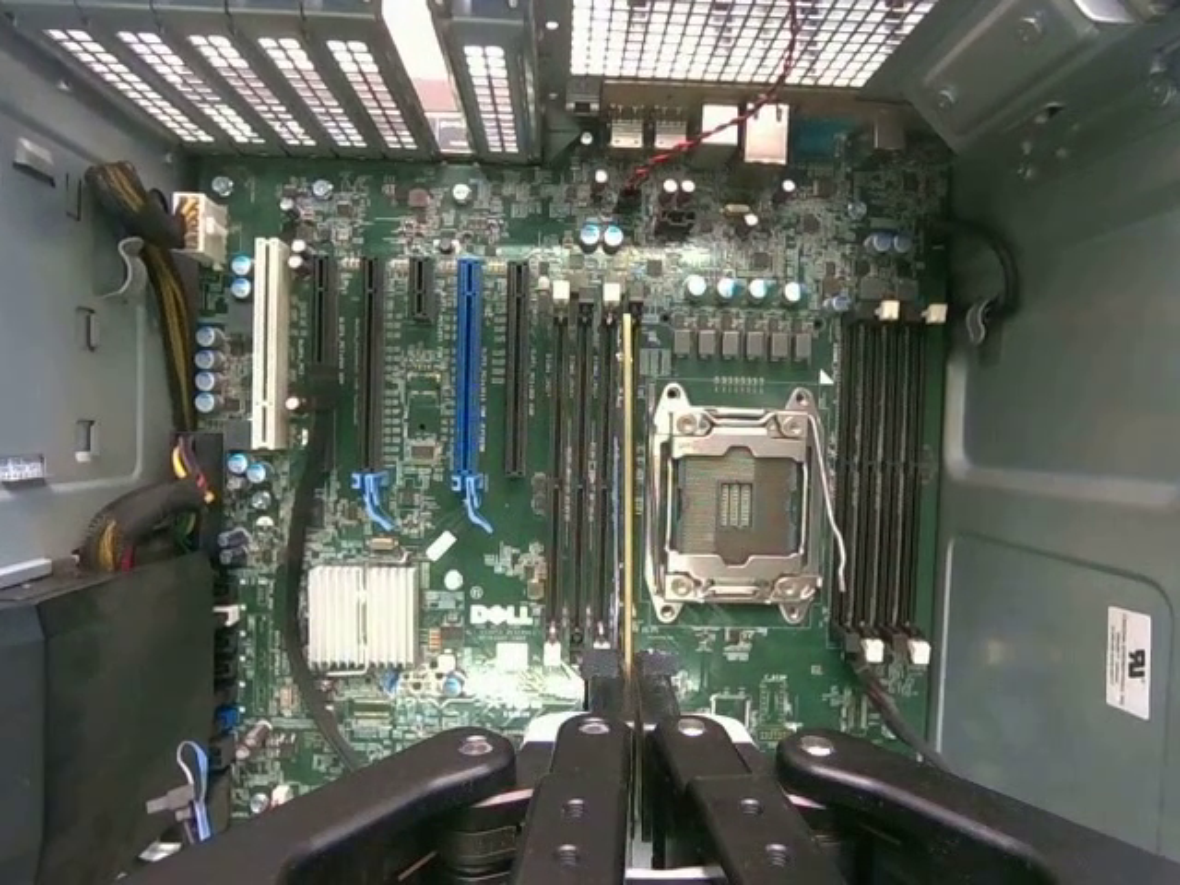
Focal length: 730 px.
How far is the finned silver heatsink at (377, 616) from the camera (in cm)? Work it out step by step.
True size ≈ 4.6 cm
Endpoints: (308, 616), (417, 616)
Size in the image = 417 - 308 = 109 px
Depth = focal length · true size / size in the image = 730 · 4.6 / 109 = 30.8 cm
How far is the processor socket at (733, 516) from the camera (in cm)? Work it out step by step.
True size ≈ 8.4 cm
Endpoints: (731, 603), (736, 410)
Size in the image = √((736 - 731)² + (603 - 410)²) = 193 px
Depth = focal length · true size / size in the image = 730 · 8.4 / 193 = 31.8 cm
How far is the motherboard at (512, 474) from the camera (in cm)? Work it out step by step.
True size ≈ 30.4 cm
Endpoints: (228, 487), (937, 457)
Size in the image = √((937 - 228)² + (487 - 457)²) = 710 px
Depth = focal length · true size / size in the image = 730 · 30.4 / 710 = 31.3 cm
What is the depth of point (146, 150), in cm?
27.7
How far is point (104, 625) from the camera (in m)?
0.220
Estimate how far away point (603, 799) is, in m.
0.087
